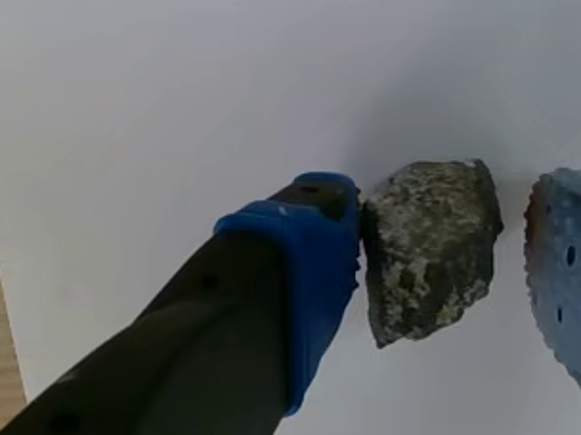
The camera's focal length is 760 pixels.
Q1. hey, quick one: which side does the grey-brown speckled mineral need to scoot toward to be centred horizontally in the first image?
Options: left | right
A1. left

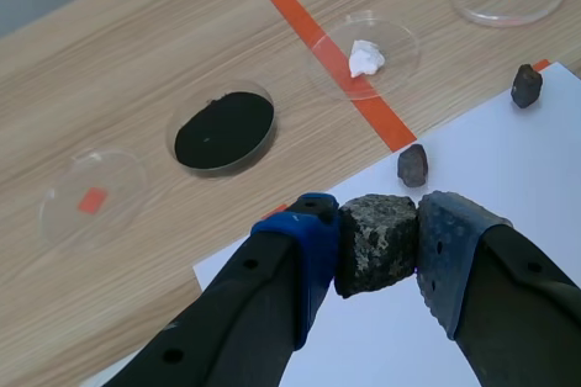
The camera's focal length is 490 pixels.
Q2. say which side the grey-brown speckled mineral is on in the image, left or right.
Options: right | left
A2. right

